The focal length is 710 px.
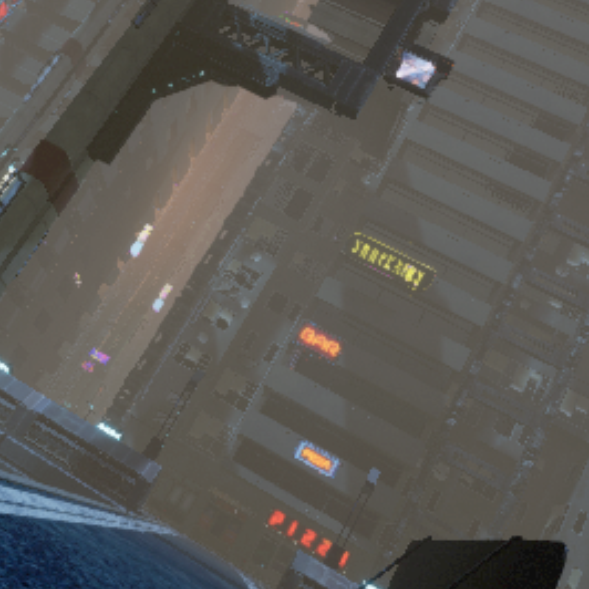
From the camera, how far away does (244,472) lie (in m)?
37.6

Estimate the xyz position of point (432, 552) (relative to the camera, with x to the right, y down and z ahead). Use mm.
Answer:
(2667, 5180, 14637)

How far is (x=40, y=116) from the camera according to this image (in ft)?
121

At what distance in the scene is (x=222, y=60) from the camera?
2074 cm

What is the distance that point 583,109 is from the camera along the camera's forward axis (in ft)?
155

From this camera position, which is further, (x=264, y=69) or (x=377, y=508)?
(x=377, y=508)

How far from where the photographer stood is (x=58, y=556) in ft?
14.6

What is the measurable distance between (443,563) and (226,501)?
27850 millimetres

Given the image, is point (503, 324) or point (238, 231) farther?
point (238, 231)

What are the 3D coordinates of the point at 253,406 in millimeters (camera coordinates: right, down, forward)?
(-2627, 6658, 41871)

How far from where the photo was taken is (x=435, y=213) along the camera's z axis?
4433 cm

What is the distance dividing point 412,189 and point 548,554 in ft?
118

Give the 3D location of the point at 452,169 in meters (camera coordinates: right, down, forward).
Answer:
(9.36, -7.62, 45.36)

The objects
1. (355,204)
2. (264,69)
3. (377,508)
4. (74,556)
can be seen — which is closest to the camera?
(74,556)

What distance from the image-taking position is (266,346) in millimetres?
43158

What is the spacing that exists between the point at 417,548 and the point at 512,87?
38.7m

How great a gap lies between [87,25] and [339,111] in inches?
897

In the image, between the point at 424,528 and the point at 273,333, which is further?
the point at 273,333

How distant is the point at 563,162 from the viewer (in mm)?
48726

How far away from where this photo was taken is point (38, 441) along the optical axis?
28.3m

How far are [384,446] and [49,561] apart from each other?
118ft

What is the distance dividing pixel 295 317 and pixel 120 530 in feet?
111

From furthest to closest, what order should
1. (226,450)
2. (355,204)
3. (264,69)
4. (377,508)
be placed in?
(355,204) > (226,450) > (377,508) > (264,69)
